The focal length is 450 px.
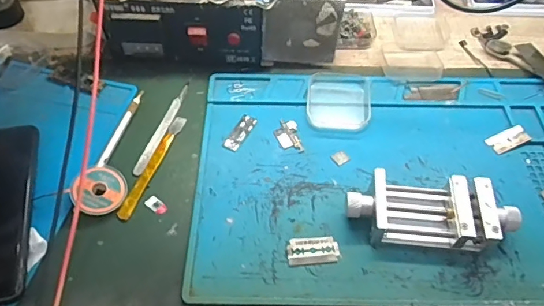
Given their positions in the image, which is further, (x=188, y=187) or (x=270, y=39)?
(x=270, y=39)

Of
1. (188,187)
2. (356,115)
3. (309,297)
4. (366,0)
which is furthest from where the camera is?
(366,0)

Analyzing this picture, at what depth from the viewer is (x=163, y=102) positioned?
46.1 centimetres

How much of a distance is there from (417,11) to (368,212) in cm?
29.7

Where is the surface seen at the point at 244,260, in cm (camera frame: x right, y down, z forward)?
(-2.2, 8.6, 36.1)

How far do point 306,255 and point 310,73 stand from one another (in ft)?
0.699

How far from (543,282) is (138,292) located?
1.038ft

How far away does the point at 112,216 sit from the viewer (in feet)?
1.256

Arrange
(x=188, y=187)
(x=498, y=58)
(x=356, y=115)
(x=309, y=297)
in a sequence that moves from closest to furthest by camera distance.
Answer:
(x=309, y=297) → (x=188, y=187) → (x=356, y=115) → (x=498, y=58)

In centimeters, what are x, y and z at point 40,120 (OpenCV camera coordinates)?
(-22.7, -3.2, 43.8)

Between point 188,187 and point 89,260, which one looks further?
point 188,187

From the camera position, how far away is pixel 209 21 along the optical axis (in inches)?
17.30

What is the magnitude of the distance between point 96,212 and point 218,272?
0.383ft

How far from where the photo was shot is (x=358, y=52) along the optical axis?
51.7cm

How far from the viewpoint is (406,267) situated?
35.9 centimetres

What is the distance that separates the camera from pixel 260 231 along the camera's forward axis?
375 millimetres

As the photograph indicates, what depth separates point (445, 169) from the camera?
0.410 m

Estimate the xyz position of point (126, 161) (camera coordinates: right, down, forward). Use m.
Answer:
(-0.133, 0.008, 0.411)

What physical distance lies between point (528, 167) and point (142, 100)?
0.380m

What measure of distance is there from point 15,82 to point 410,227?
1.371ft

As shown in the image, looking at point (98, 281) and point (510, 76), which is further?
point (510, 76)

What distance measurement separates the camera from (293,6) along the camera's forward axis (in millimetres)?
433

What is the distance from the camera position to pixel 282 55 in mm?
484
